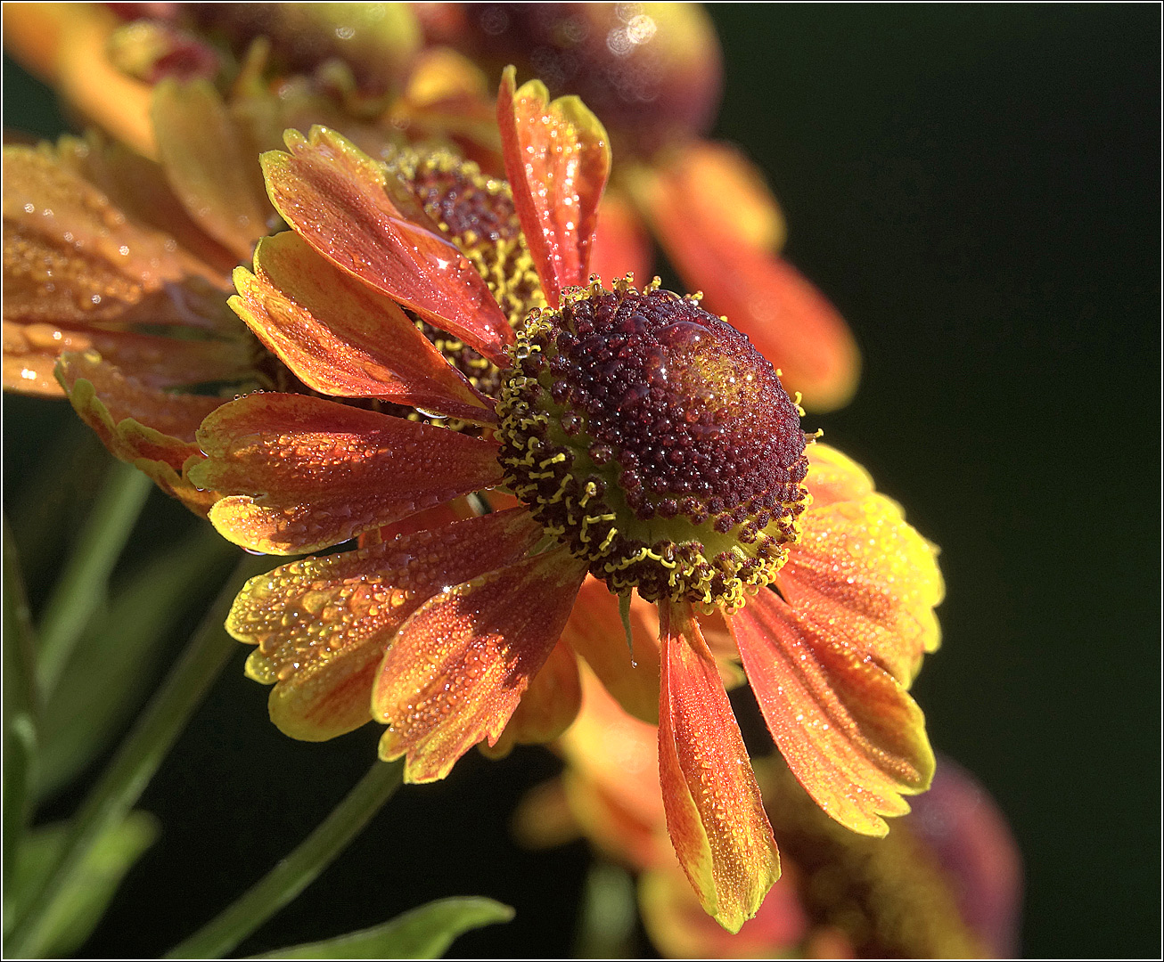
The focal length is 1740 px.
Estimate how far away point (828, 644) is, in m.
0.104
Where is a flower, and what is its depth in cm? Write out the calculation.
Pixel: (586, 487)
Opposite edges: (266, 174), (900, 813)
Apparent size = √((900 - 266)² + (813 - 174)²) = 900 px
Actual size ≈ 5.0 cm
Depth = focal length · actual size / apparent size = 1740 · 5.0 / 900 = 9.7 cm
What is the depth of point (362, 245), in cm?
9.4
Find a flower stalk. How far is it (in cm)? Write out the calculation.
Pixel: (137, 755)
Opposite edges: (12, 954), (259, 559)
Apparent size = √((259 - 12)² + (954 - 559)²) = 466 px
Actual size ≈ 2.7 cm
Depth = focal length · actual size / apparent size = 1740 · 2.7 / 466 = 10.1 cm
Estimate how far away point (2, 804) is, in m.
0.100
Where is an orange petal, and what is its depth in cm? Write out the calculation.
Pixel: (710, 778)
Opposite edges: (668, 601), (738, 930)
Apparent size = √((738 - 668)² + (930 - 601)²) = 336 px
Actual size ≈ 1.8 cm
Depth = focal length · actual size / apparent size = 1740 · 1.8 / 336 = 9.3 cm
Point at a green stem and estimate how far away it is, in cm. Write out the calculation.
Pixel: (296, 868)
Opposite edges: (166, 957), (403, 768)
Apparent size = √((403 - 166)² + (957 - 768)²) = 303 px
Actual size ≈ 1.7 cm
Depth = focal length · actual size / apparent size = 1740 · 1.7 / 303 = 9.8 cm
